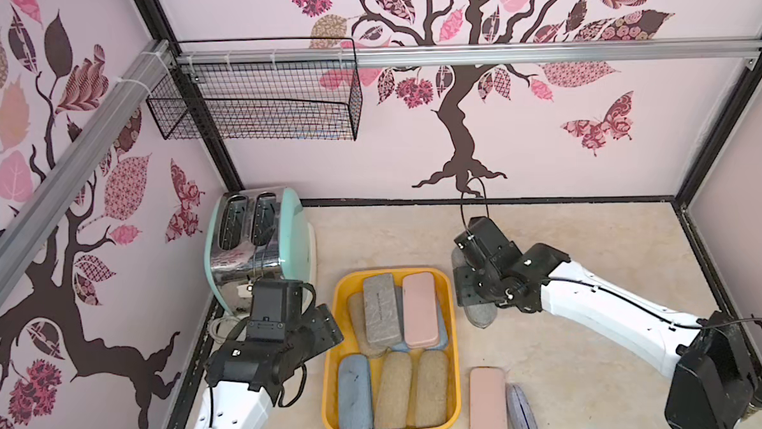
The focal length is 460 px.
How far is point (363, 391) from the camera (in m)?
0.875
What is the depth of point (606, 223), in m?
1.190
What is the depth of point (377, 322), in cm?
92.3
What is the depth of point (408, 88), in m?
1.036
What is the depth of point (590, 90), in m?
1.050
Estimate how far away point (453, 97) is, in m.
1.058
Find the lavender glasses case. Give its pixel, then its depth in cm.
(523, 421), 81.2 cm
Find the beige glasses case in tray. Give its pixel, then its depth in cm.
(430, 390), 86.8 cm
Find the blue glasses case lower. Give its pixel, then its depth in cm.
(400, 346), 92.7 cm
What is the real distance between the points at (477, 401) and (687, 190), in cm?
81.5
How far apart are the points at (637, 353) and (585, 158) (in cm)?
76.4
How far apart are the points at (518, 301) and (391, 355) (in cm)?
39.9
